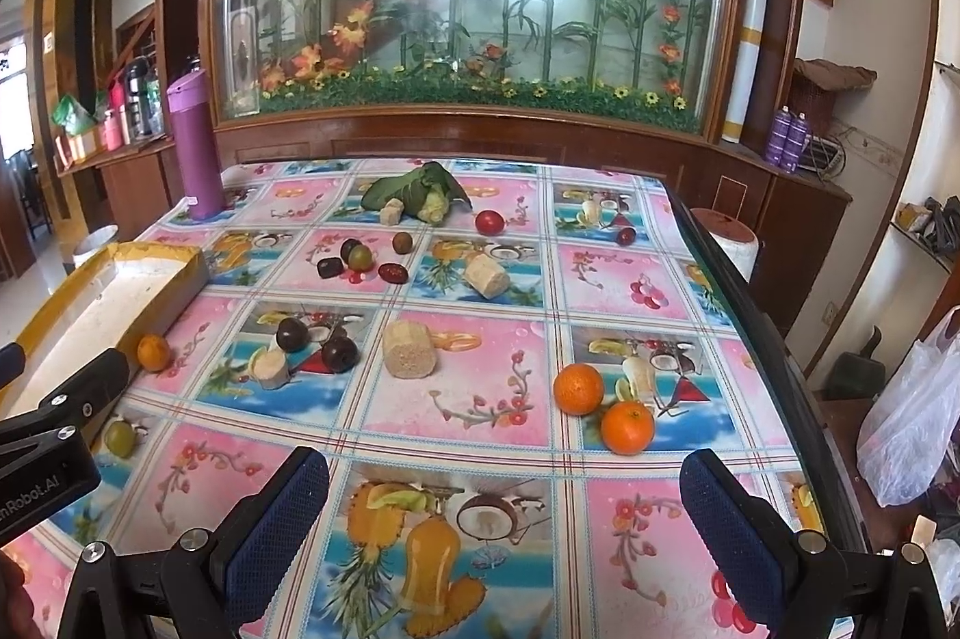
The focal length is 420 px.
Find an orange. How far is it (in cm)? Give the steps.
Position in the image: (578, 385)
Edge pixels: (578, 363), (578, 415)
Span in the image = 415 − 363 = 52 px
Physical span ≈ 3.4 cm
Distance = focal length × physical span / span in the image = 420 × 3.4 / 52 = 27.5 cm
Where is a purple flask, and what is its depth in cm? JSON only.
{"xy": [779, 129], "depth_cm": 107.6}
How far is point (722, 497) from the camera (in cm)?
7.9
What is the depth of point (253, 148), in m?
1.24
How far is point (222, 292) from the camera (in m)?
0.36
